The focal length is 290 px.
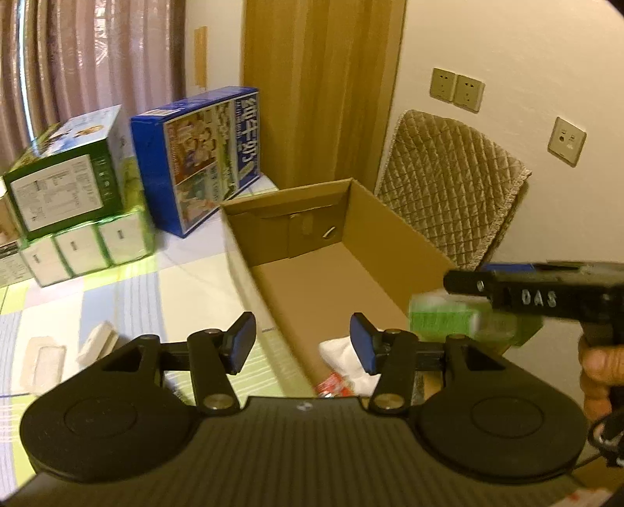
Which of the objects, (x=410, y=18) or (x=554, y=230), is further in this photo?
(x=410, y=18)

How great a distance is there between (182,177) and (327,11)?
21.68 inches

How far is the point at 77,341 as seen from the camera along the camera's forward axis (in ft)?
1.030

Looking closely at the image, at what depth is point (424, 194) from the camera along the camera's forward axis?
30.48 inches

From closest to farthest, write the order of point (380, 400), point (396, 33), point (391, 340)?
point (380, 400) → point (391, 340) → point (396, 33)

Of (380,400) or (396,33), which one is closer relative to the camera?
(380,400)

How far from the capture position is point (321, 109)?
734 millimetres

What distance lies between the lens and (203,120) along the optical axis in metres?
0.449

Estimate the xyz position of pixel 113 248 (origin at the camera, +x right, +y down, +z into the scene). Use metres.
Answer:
(-0.325, 0.001, 0.416)

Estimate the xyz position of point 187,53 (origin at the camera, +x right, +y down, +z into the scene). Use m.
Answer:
(-0.507, -0.838, 0.977)

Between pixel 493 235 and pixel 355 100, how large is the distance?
1.765 ft

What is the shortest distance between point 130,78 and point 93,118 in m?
0.901

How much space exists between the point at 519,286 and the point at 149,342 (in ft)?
0.572

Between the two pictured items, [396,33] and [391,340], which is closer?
[391,340]

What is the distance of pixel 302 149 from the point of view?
78.4cm

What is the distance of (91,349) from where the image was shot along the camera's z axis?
0.262 m

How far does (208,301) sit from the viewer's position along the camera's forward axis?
408 millimetres

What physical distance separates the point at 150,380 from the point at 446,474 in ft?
0.236

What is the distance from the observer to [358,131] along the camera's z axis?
84.9cm

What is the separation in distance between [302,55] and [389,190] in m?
0.486

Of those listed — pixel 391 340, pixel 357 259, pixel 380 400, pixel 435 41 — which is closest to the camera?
pixel 380 400

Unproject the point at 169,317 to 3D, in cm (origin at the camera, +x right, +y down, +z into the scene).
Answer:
(-19.4, 10.0, 37.7)

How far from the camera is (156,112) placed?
397mm
